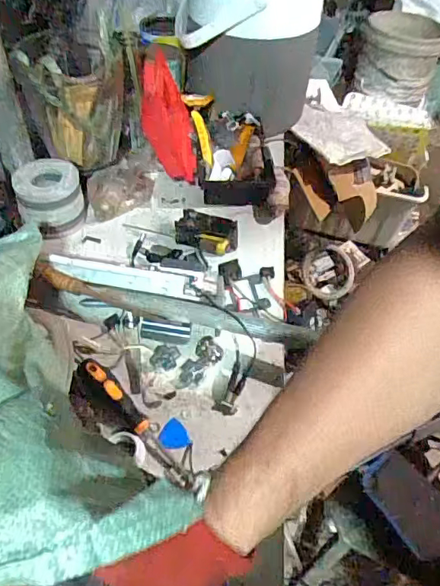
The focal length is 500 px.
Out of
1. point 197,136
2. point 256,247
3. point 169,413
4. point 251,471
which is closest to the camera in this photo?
point 251,471

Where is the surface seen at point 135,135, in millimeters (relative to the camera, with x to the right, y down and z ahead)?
(-137, -257, 805)

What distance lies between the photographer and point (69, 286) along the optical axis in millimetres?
651

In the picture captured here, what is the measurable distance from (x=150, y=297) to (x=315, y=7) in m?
0.587

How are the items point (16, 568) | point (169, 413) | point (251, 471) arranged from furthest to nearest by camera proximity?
point (169, 413) → point (251, 471) → point (16, 568)

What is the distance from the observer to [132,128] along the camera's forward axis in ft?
2.630

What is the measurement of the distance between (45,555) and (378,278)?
25.6cm

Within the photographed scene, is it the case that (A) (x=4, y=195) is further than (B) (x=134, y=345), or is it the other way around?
(A) (x=4, y=195)

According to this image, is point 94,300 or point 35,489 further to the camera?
point 94,300

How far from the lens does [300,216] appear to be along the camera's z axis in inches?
67.00

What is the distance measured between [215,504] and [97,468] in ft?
0.254

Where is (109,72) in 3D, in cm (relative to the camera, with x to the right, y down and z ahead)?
(-16.3, -32.4, 72.2)

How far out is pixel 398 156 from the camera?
161.5 centimetres

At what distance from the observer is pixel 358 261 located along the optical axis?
5.384 ft

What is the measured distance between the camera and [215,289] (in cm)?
70.1

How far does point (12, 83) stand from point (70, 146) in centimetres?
12.0

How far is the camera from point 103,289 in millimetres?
647

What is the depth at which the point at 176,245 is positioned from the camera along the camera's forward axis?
75.1 centimetres

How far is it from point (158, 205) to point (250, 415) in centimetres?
39.0

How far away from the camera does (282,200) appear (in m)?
0.797

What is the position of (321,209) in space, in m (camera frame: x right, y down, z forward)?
(0.278, -0.228, 1.364)

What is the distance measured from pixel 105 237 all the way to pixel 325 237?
114.5cm

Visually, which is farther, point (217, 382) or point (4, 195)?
point (4, 195)
